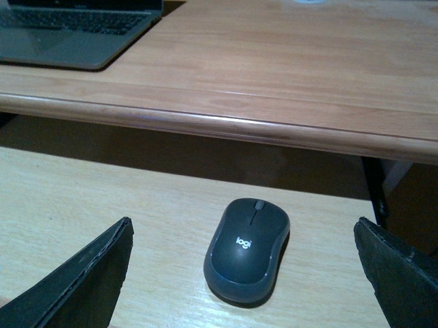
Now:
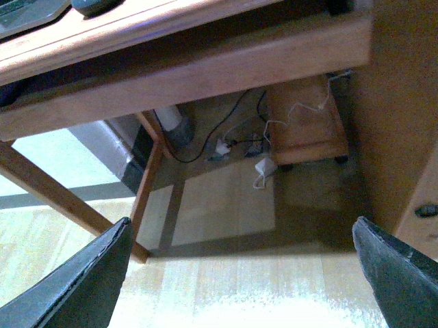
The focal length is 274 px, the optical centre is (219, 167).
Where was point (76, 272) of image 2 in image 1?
on the gripper
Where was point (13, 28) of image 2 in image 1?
[48, 60]
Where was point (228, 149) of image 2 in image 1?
hidden
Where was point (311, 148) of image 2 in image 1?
hidden
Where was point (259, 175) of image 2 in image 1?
hidden
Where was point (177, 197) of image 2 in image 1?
hidden
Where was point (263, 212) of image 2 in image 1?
hidden
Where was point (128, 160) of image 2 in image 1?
hidden
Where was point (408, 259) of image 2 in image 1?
on the gripper
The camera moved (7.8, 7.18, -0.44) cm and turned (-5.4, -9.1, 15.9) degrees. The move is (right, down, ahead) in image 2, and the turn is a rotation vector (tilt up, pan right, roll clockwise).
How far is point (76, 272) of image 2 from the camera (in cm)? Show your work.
Match in image 1: it moves with the camera, so can't triangulate
Depth ≈ 7.0 cm
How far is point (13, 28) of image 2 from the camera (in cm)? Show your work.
Match in image 1: (48, 60)
Lens distortion: small
With the camera's turn undone = (48, 60) rotated by (5.4, 9.1, -15.9) degrees = (75, 84)
Disparity in x = 75 - 13 = 62 px
Pixels from centre = 75 - 219 = -144 px
Depth = (focal length × move right - pixels from centre × move ahead) / disparity = (274 × 7.8 - (-144) × (-0.44)) / 62 = (2137.2 - 63.36) / 62 = 2073.84 / 62 = 33.4 cm
